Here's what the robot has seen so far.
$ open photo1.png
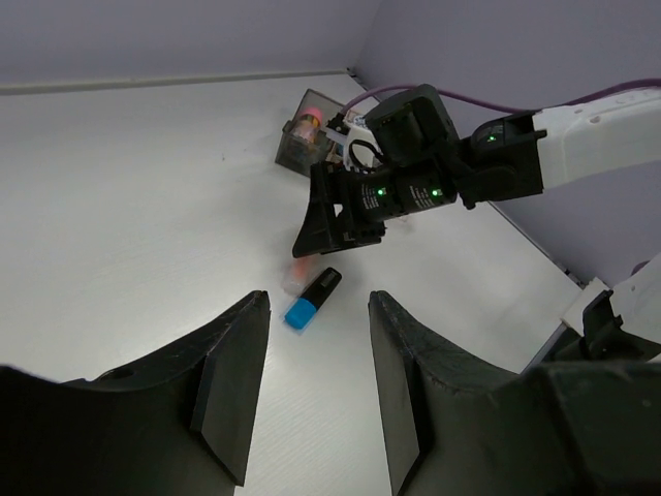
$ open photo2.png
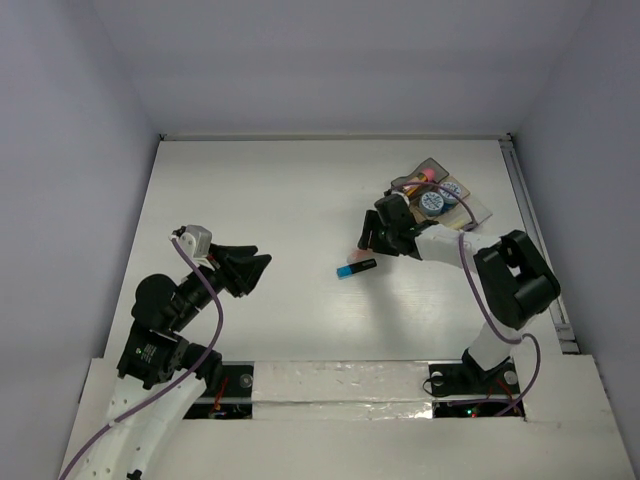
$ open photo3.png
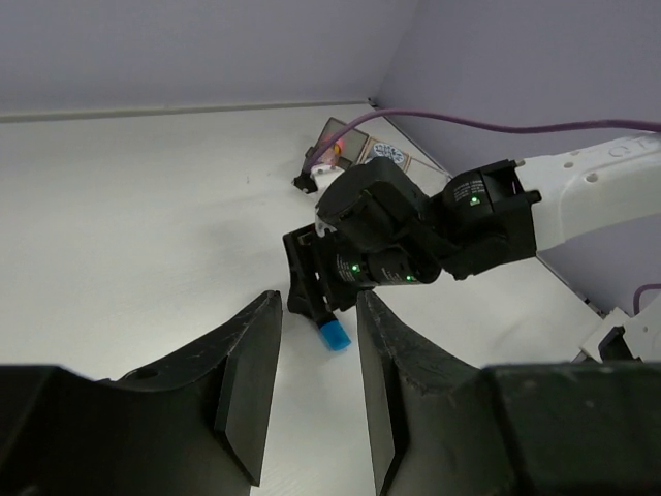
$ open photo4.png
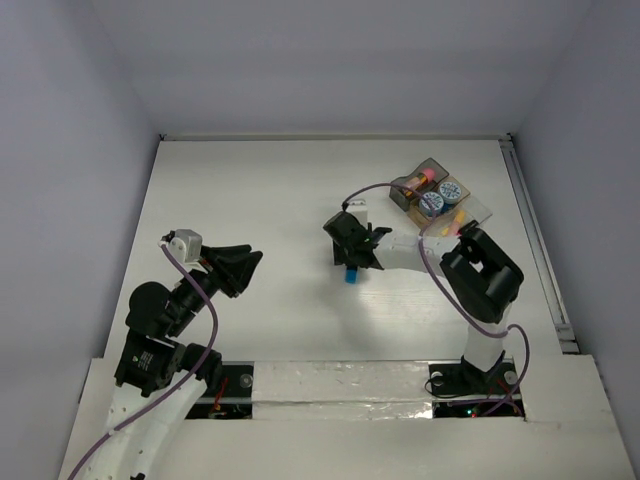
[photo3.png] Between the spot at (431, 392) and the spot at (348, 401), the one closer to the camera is the spot at (431, 392).
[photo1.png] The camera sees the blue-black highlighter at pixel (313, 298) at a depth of 487 millimeters.
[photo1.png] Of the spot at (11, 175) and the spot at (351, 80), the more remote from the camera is the spot at (351, 80).
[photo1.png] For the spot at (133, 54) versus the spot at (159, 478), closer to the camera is the spot at (159, 478).
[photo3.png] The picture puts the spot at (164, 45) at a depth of 628 millimeters.
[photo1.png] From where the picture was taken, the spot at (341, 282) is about 539 millimeters away.
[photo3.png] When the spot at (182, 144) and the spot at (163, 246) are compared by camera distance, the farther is the spot at (182, 144).
